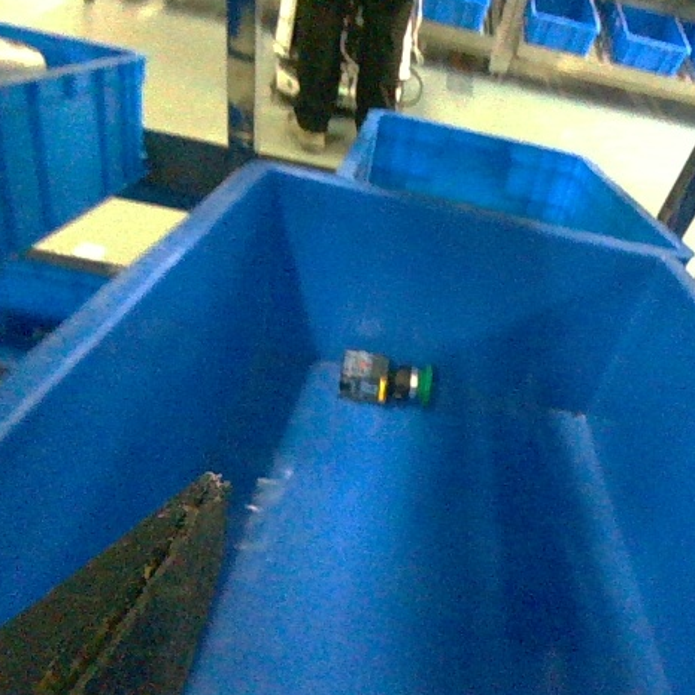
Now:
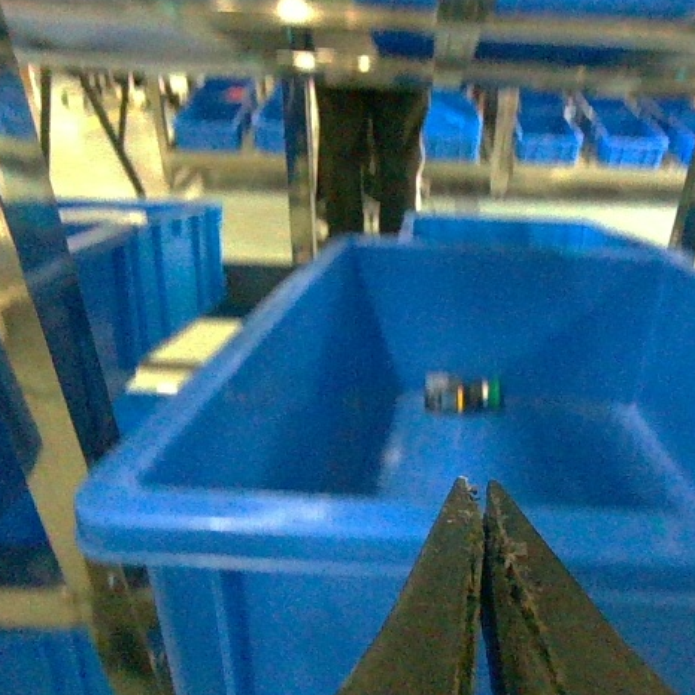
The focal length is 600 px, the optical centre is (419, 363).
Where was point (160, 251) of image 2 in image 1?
[39, 117]
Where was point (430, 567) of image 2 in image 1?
on the gripper
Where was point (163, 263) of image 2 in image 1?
[44, 132]
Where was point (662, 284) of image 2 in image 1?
[649, 291]
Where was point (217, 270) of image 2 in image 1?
[132, 140]
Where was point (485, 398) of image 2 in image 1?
[413, 389]
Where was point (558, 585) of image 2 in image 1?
on the gripper
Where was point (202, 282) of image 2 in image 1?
[108, 156]
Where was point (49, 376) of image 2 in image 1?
out of view
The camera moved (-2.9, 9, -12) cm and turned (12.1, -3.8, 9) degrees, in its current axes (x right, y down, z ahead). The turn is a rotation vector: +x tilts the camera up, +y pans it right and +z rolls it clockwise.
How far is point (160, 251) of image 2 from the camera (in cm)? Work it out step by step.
In image 1: (39, 117)
Lens distortion: small
Corrected for the turn = (39, 117) rotated by (-12.1, 3.8, -9) degrees = (88, 314)
Parallax in x = 88 - 160 = -72 px
Pixels from centre = 88 - 419 = -331 px
Depth = (focal length · move right - pixels from centre · move ahead) / parallax = (600 · (-2.9) - (-331) · (-12)) / (-72) = (-1740 - 3972) / (-72) = -5712 / (-72) = 79.3 cm
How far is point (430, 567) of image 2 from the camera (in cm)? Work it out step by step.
In image 1: it moves with the camera, so can't triangulate
Depth by eye ≈ 7.6 cm
